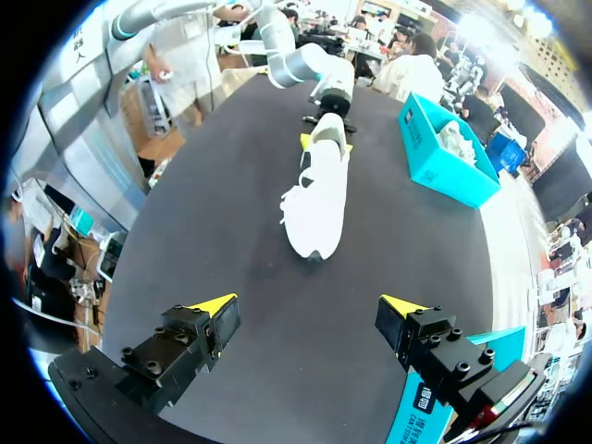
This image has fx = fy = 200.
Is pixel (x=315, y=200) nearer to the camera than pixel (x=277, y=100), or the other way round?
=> pixel (x=315, y=200)
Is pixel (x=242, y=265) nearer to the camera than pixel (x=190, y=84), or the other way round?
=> pixel (x=242, y=265)
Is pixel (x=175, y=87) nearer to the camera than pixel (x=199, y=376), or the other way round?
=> pixel (x=199, y=376)
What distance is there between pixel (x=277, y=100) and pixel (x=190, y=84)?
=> roughly 602 mm
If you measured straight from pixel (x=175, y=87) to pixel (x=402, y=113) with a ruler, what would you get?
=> roughly 1067 mm
